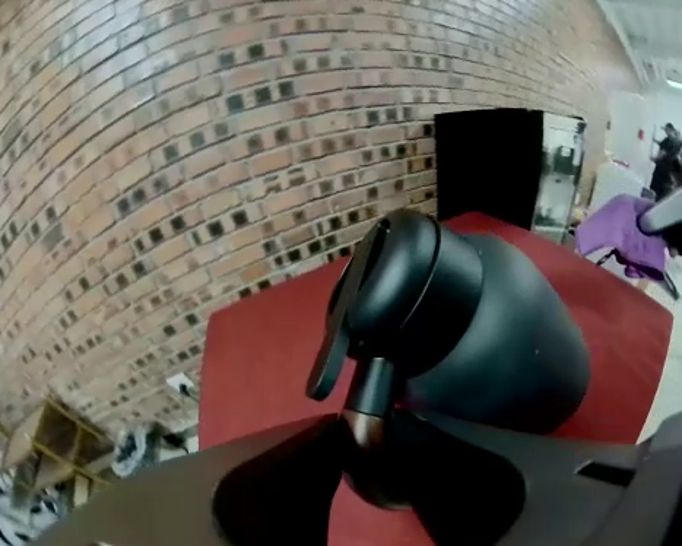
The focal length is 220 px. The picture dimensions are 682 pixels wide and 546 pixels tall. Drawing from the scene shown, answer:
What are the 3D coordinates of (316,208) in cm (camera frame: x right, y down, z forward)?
(-8.1, -21.1, 70.7)

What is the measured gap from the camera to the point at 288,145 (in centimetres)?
59.2

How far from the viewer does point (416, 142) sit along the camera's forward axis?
71.3 centimetres

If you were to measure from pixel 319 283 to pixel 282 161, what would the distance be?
0.395 meters

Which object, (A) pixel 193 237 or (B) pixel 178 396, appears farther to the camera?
(B) pixel 178 396

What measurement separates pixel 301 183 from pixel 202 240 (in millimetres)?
343

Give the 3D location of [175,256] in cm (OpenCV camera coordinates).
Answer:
(-50.5, -6.0, 60.2)

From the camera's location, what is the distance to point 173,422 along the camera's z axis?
2.740ft

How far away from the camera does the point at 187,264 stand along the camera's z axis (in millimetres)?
627

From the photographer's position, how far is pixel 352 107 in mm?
596

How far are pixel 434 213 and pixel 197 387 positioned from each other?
128.0 centimetres

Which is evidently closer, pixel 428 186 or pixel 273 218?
pixel 273 218

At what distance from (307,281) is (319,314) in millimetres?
120

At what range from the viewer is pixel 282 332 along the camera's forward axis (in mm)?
372

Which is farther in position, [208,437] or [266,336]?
[266,336]

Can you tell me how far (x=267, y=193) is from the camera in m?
0.635

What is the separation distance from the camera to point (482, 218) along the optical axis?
0.572m
